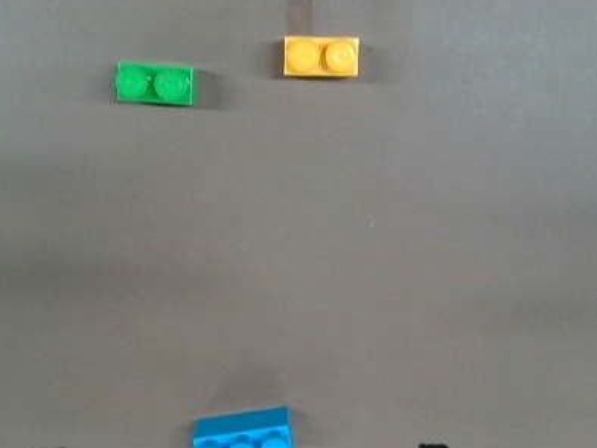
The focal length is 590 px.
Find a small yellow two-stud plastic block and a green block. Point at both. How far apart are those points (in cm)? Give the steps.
Small yellow two-stud plastic block: at (311, 55), depth ≈ 47.9 cm
Green block: at (142, 81), depth ≈ 47.9 cm
Offset across the image ≈ 13.9 cm
Depth offset = 47.9 − 47.9 = 0.0 cm
Distance = √(offset across the image² + depth offset²) = √(13.9² + 0.0²) = 13.9 cm
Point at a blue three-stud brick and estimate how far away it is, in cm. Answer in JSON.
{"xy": [226, 439], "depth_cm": 56.8}
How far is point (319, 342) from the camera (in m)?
0.588
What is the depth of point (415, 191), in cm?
55.5
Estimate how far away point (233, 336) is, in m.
0.584
